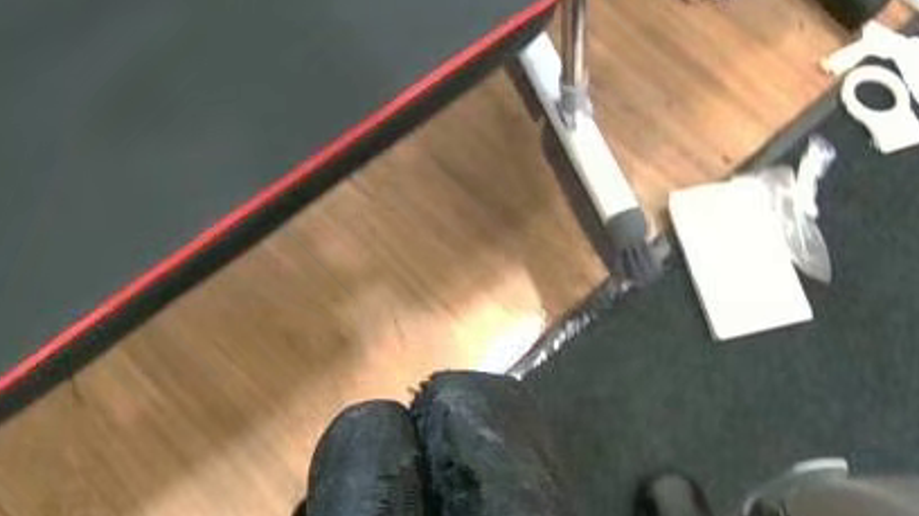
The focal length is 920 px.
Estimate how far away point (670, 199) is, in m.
0.870
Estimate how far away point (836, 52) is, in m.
0.923
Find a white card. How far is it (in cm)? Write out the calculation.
Position in the image: (737, 260)
Edge pixels: (713, 186), (764, 330)
Apparent size = √((764 − 713)² + (330 − 186)²) = 153 px
Actual size ≈ 14.3 cm
Distance = focal length × actual size ÷ apparent size = 920 × 14.3 ÷ 153 = 86.0 cm
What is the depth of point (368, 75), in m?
0.400
